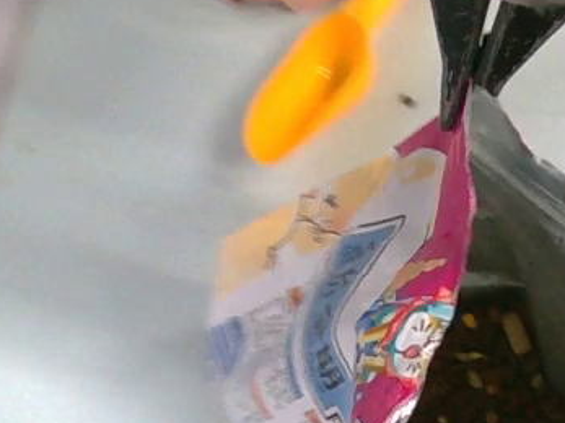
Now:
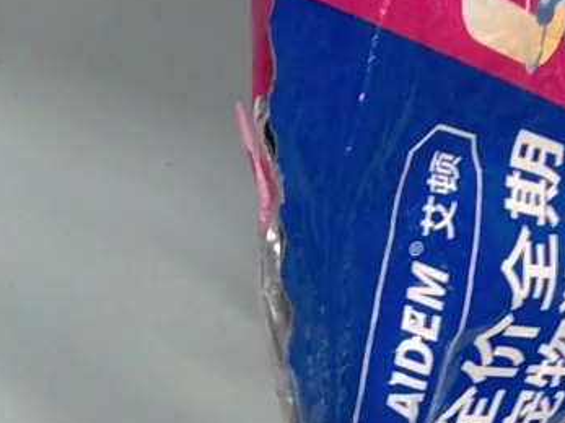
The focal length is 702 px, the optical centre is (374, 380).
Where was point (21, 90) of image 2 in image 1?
out of view
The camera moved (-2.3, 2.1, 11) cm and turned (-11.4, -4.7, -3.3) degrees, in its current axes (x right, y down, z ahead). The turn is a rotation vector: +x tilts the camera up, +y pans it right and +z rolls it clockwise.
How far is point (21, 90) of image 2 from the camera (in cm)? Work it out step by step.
In image 1: out of view, so can't triangulate
Depth ~ 52.2 cm
